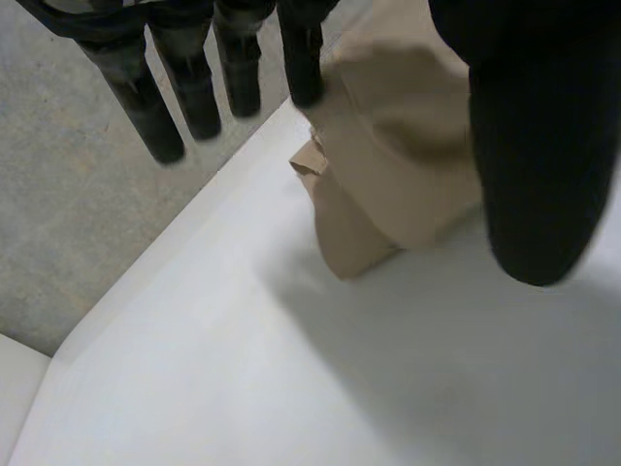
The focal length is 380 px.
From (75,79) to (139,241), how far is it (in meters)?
0.234

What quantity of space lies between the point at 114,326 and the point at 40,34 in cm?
37.2

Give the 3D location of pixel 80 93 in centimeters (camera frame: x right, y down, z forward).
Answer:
(-30.6, -18.9, 49.9)

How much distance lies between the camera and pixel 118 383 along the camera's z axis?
0.325 m

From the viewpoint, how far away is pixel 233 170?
0.532m

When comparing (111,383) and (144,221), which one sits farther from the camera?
(144,221)

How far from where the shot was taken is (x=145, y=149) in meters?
0.547

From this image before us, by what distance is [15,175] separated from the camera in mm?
498

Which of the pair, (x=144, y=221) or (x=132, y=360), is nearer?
(x=132, y=360)

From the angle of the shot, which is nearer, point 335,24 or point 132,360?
point 132,360

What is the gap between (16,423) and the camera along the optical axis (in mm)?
434

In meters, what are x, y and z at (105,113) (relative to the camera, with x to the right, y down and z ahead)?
(-0.282, -0.168, 0.517)

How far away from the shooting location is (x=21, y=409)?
454 millimetres

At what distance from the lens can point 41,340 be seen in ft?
1.853

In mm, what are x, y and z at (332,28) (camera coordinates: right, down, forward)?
(33, -328, 598)

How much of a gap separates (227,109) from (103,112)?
6.64 inches

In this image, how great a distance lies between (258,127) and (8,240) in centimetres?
38.4

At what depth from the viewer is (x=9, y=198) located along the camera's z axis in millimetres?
502

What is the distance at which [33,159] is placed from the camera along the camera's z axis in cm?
50.0

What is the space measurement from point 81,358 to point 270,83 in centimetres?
45.8

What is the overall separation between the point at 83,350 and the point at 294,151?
35.0 centimetres
